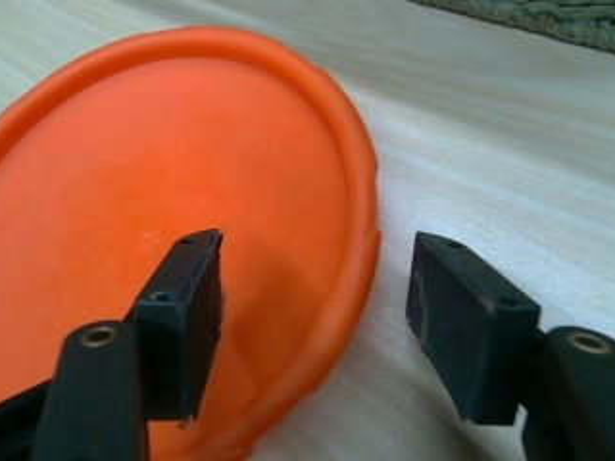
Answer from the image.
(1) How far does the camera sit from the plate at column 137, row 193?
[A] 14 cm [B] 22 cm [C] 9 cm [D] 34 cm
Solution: A
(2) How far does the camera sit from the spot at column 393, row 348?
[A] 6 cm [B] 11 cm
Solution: B
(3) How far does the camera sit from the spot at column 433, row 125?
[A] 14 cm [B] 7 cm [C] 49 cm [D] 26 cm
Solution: A
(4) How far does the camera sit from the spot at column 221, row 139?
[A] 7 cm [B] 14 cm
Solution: B
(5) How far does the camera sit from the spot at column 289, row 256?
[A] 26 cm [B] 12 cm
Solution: B
